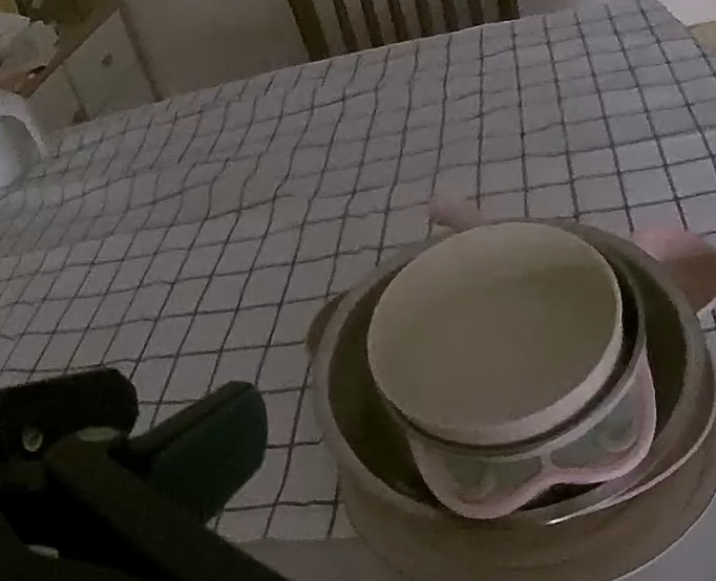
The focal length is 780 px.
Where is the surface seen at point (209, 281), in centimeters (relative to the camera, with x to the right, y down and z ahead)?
(-12.7, -0.6, 65.9)

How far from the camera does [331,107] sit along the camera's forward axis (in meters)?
0.849

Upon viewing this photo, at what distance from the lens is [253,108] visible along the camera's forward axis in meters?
0.909

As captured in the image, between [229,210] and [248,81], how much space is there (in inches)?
12.41

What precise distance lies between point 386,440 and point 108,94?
1.360 meters

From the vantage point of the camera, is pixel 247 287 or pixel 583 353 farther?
pixel 247 287

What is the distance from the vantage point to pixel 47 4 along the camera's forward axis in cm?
152.3

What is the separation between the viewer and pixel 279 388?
53.0 centimetres

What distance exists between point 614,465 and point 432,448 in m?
0.077

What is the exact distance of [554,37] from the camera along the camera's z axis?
825mm

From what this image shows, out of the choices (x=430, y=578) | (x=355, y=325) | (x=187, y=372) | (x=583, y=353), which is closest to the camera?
(x=583, y=353)

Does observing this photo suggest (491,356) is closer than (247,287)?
Yes

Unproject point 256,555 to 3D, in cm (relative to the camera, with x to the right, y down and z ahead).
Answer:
(-6.1, 14.8, 42.1)

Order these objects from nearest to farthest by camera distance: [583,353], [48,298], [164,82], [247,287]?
[583,353] < [247,287] < [48,298] < [164,82]

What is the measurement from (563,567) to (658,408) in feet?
0.273

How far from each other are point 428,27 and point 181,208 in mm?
957

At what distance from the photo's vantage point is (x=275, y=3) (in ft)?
5.206

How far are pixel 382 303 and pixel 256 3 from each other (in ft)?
4.557

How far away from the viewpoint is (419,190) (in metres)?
0.663

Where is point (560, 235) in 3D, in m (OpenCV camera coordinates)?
(0.092, -0.025, 0.350)

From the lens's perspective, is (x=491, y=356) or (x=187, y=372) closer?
(x=491, y=356)

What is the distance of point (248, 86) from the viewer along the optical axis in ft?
3.224

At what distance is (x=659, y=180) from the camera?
573mm
